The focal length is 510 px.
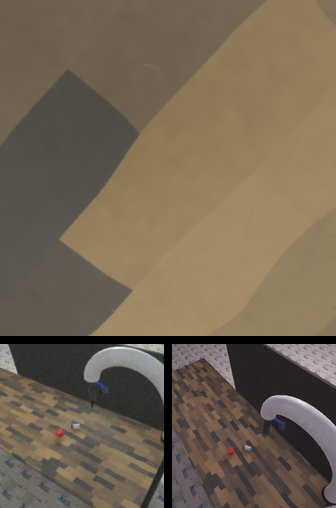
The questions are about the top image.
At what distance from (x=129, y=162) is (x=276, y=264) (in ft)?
0.185

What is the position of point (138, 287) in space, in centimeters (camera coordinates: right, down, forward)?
(-0.9, 3.8, 15.8)

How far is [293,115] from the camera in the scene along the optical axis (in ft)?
0.486

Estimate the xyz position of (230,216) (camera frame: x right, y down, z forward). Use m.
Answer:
(0.018, 0.015, 0.155)

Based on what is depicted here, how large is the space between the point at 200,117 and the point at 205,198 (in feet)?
0.081

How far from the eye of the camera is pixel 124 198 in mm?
149

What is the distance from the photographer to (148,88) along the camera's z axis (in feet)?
0.463

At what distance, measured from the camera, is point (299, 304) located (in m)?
0.166

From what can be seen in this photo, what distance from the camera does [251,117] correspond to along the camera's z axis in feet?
0.482

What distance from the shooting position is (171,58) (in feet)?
0.458

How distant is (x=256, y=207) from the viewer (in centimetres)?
15.5

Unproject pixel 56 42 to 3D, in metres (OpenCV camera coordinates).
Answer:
(-0.030, -0.034, 0.135)

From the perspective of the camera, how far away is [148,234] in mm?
154

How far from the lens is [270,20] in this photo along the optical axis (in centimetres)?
14.0
